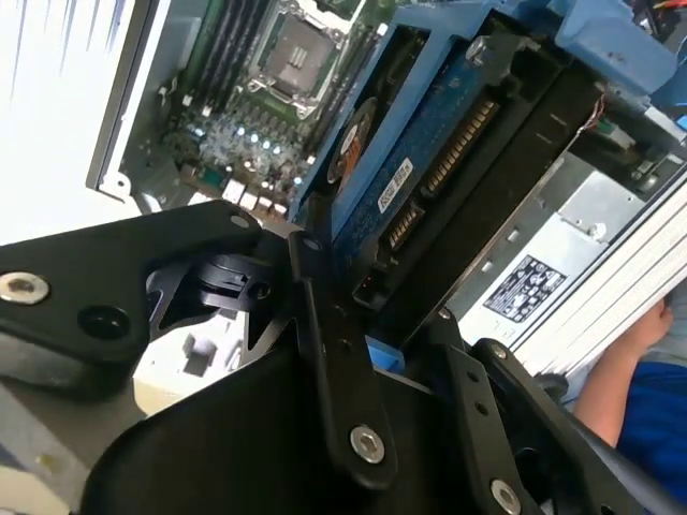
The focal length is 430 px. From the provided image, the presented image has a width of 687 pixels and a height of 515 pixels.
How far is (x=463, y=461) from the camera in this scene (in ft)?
0.246

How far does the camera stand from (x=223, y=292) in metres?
0.110

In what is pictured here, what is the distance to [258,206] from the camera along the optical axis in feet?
1.598

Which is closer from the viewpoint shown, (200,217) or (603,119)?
(200,217)

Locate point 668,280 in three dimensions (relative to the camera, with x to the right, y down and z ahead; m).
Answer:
(0.485, 0.037, 0.625)

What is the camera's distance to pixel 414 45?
14.3 centimetres

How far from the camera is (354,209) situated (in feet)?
0.438

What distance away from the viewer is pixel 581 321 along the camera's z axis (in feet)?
1.369

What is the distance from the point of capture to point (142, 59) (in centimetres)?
29.8

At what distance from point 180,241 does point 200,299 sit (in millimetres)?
20

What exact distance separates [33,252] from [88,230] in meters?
0.012

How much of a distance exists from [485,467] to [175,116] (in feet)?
1.535

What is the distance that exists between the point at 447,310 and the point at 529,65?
70 mm

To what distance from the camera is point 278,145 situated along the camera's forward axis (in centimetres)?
47.2

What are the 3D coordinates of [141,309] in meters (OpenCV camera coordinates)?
(-0.034, 0.009, 0.072)

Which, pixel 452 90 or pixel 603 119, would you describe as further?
pixel 603 119

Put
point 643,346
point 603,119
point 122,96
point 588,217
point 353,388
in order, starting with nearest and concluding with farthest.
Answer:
1. point 353,388
2. point 122,96
3. point 588,217
4. point 603,119
5. point 643,346

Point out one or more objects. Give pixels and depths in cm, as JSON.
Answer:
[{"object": "blue sleeve", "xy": [644, 412], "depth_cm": 81.4}]
